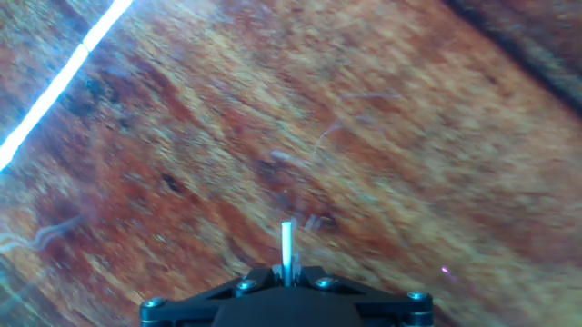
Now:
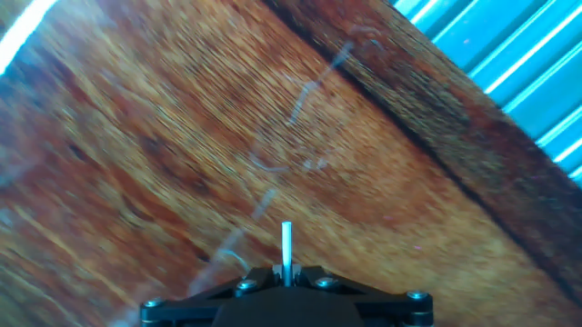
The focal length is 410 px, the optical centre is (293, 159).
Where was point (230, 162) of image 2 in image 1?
[369, 188]
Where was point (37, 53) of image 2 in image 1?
[129, 61]
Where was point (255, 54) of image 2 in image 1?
[409, 49]
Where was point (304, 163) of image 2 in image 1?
[468, 186]
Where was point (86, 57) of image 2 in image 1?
[191, 64]
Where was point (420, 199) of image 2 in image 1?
out of view
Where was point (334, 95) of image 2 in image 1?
[512, 95]
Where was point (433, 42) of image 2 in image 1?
out of view
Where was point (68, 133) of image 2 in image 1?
[162, 160]
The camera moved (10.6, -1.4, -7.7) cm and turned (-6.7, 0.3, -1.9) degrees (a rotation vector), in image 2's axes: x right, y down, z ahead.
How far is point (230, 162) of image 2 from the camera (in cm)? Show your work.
Match in image 1: (369, 188)
Lens distortion: small
Without the rotation = (369, 188) rotated by (6.7, -0.3, 1.9) degrees = (366, 142)
Parallax in x = 366 - 230 = 136 px
Pixels from centre = 366 - 293 = 73 px
Depth = (focal length · move right - pixels from centre · move ahead) / parallax = (410 · 10.6 - 73 · (-7.7)) / 136 = (4346 - (-562.1)) / 136 = 4908.1 / 136 = 36.1 cm
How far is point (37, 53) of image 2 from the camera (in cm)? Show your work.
Match in image 1: (129, 61)
Lens distortion: small
Without the rotation = (129, 61) rotated by (6.7, -0.3, 1.9) degrees = (125, 3)
Parallax in x = 125 - 37 = 88 px
Pixels from centre = 125 - 293 = -168 px
Depth = (focal length · move right - pixels from centre · move ahead) / parallax = (410 · 10.6 - (-168) · (-7.7)) / 88 = (4346 - 1293.6) / 88 = 3052.4 / 88 = 34.7 cm
